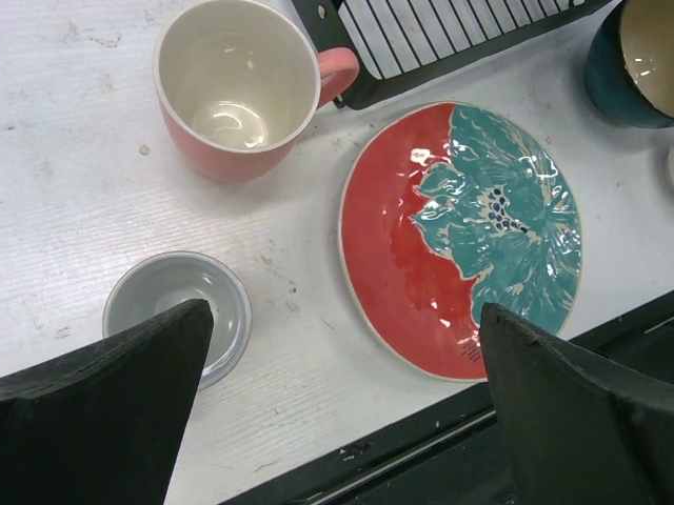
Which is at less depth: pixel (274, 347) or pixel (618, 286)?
Pixel (274, 347)

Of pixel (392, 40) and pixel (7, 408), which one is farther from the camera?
Pixel (392, 40)

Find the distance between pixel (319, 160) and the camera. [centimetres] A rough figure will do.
About 35 cm

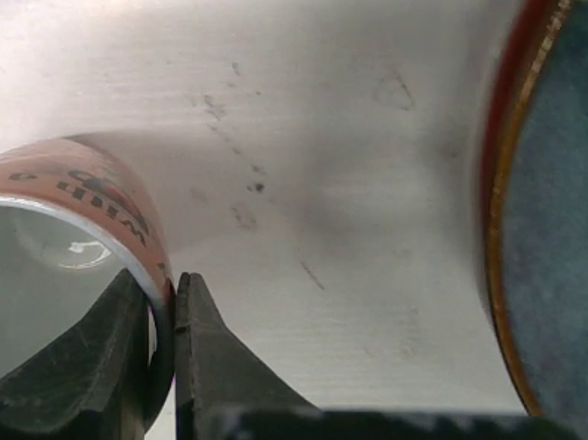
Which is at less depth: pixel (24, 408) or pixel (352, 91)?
Pixel (24, 408)

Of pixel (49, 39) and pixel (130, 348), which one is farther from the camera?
Pixel (49, 39)

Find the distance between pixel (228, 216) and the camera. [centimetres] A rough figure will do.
About 21 cm

